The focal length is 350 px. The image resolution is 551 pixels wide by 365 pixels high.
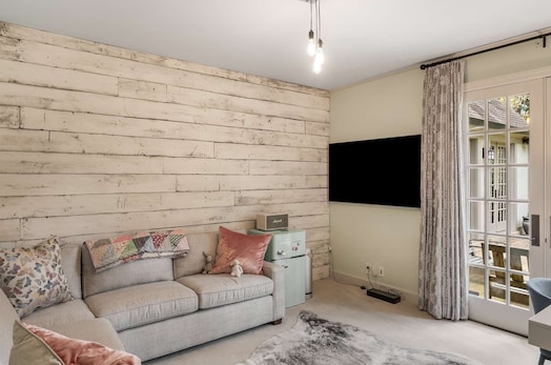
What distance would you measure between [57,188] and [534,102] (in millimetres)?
4246

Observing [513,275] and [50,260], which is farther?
[513,275]

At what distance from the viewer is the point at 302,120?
185 inches

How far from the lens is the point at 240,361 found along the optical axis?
275 centimetres

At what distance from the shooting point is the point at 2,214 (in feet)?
9.12

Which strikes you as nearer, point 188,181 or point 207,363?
point 207,363

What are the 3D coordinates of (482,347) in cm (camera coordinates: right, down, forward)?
(173, 138, 296)

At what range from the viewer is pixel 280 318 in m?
3.43

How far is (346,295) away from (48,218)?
3250 millimetres

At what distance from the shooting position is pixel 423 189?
3.77 meters

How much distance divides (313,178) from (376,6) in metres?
2.63

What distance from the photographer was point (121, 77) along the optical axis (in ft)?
10.8

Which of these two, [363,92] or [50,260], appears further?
[363,92]

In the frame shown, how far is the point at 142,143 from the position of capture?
3.43 meters

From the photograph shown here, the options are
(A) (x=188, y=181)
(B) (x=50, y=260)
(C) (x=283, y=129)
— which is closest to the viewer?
(B) (x=50, y=260)

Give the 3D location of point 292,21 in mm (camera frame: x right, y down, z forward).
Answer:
(138, -1288, 2745)

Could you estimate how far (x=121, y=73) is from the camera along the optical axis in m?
3.30

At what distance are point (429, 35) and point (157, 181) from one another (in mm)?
2909

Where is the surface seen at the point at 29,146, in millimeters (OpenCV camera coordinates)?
(-2051, -300, 2877)

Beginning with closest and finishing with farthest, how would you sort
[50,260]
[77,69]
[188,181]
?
[50,260], [77,69], [188,181]

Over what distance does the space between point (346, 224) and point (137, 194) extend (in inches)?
108

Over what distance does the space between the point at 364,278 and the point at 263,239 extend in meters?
1.73

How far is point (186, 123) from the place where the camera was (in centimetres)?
371
